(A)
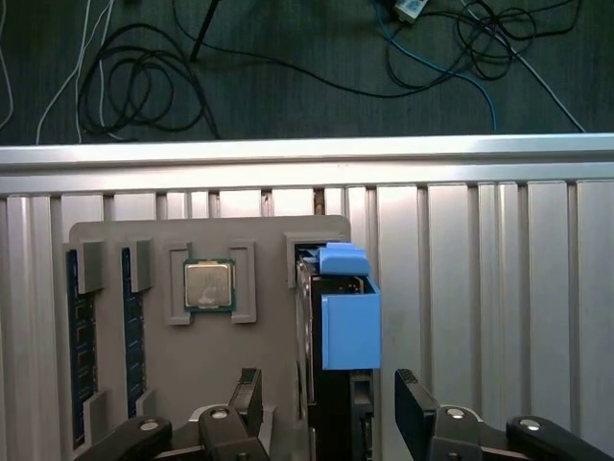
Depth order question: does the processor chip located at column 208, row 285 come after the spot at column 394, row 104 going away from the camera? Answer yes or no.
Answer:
no
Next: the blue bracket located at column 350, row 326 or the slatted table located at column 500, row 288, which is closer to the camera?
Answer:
the blue bracket
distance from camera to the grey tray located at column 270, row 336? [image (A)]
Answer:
28.1 centimeters
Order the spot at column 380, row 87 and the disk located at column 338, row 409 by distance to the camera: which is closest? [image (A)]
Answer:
the disk located at column 338, row 409
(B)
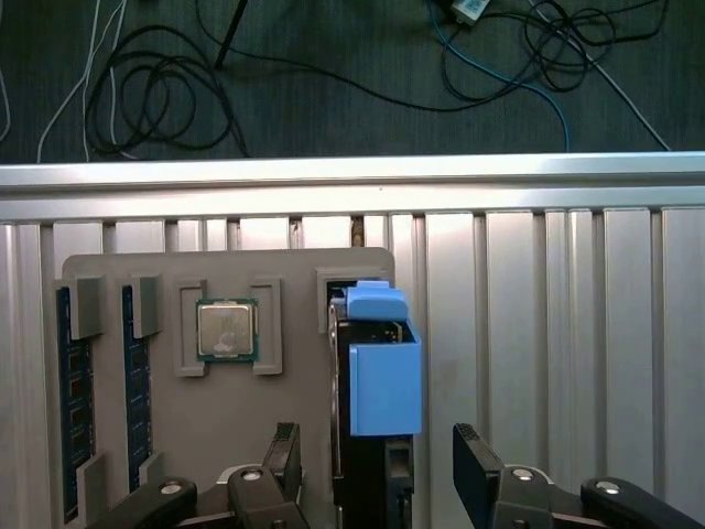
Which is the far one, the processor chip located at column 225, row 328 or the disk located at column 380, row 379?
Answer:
the processor chip
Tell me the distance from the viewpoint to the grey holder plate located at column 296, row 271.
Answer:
27.2 centimeters
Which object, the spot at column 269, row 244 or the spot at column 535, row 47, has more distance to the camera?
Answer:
the spot at column 535, row 47
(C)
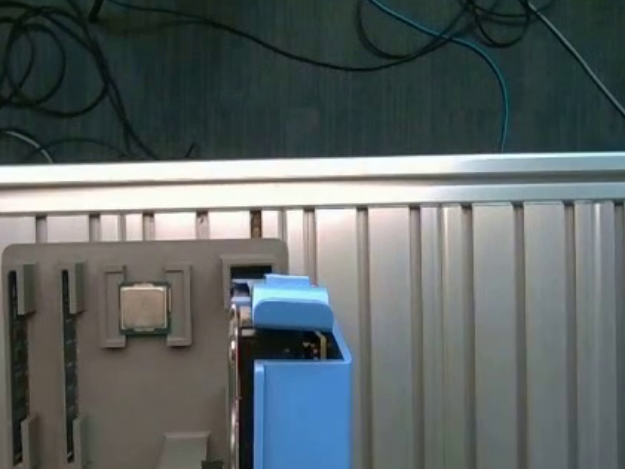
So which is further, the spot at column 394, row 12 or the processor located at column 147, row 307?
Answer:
the spot at column 394, row 12
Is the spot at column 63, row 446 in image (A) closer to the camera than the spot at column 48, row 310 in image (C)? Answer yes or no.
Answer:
yes
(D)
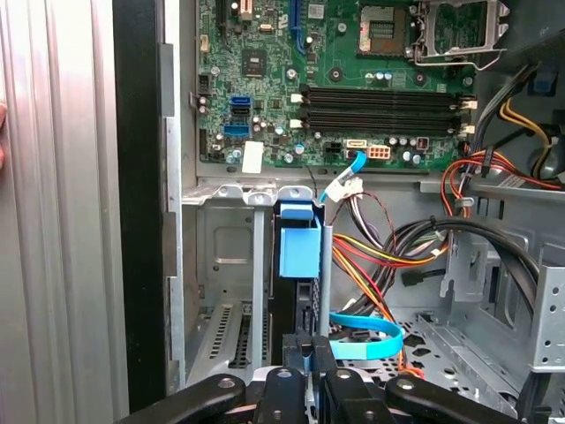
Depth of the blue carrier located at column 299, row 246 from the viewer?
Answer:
18.1 centimeters
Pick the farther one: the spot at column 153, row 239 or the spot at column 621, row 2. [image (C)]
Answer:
the spot at column 621, row 2
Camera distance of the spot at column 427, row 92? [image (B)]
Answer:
113.2 centimeters
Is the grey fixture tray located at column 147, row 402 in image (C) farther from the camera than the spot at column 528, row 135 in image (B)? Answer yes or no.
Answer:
no
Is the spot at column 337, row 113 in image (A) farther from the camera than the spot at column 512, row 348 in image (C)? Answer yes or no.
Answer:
yes
